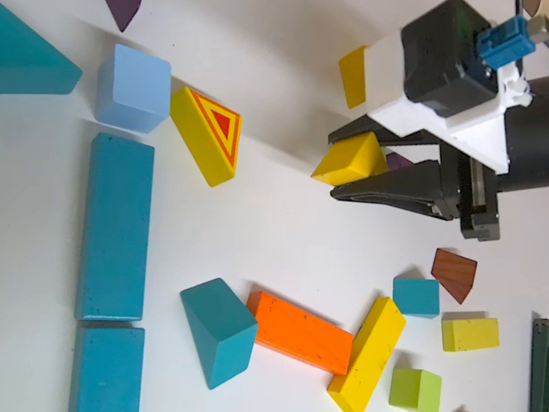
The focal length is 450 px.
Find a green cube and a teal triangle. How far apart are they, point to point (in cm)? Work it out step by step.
Green cube: at (415, 386), depth: about 36.3 cm
Teal triangle: at (13, 60), depth: about 19.5 cm
Offset across the image: about 27.7 cm
Depth offset = 36.3 - 19.5 = 16.8 cm
Distance = sqrt(offset across the image^2 + depth offset^2) = sqrt(27.7^2 + 16.8^2) = 32.4 cm
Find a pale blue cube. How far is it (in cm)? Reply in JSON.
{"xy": [134, 77], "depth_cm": 23.0}
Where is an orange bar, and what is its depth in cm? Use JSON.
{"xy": [295, 334], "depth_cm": 29.9}
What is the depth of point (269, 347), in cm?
29.5
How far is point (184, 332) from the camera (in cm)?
26.2
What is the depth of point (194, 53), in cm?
28.9
